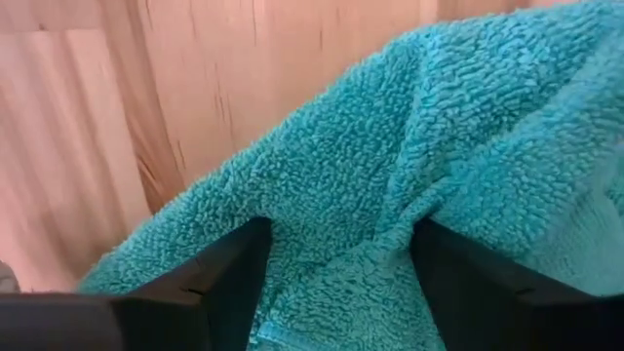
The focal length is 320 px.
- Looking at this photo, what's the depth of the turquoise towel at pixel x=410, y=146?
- Estimated at 90 millimeters.
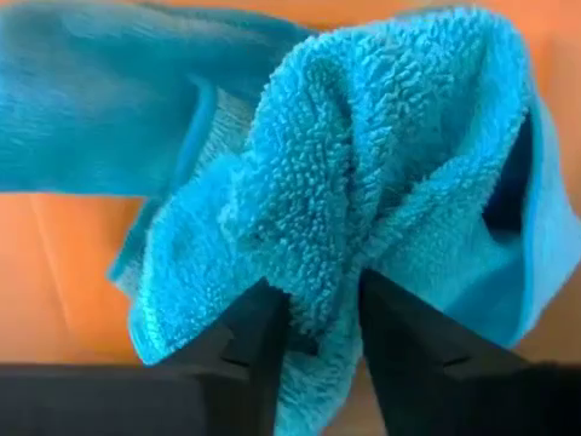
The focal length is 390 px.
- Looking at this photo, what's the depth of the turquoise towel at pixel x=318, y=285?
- Estimated at 93 millimeters.
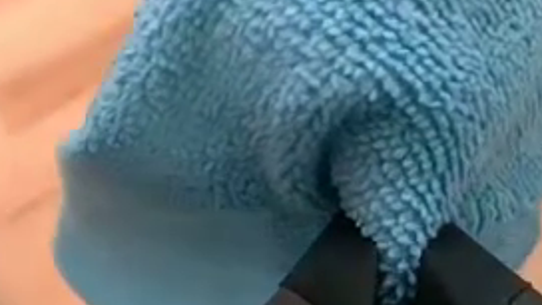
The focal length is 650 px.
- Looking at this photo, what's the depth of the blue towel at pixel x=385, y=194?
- Estimated at 91 millimeters.
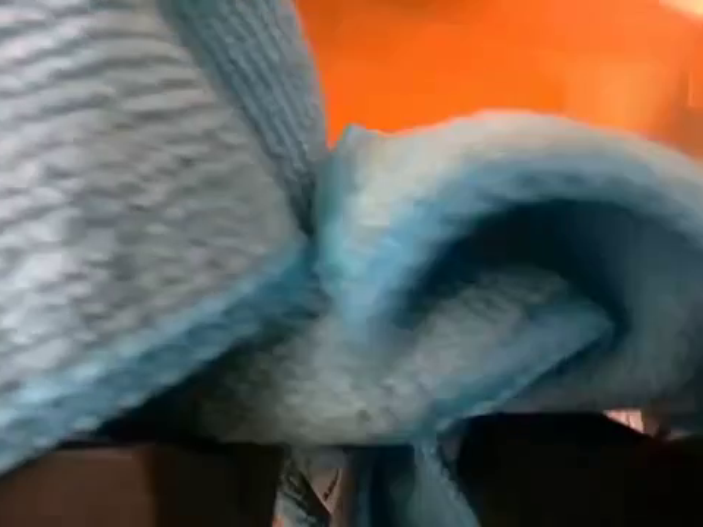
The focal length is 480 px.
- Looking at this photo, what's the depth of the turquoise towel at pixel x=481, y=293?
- Estimated at 71 millimeters.
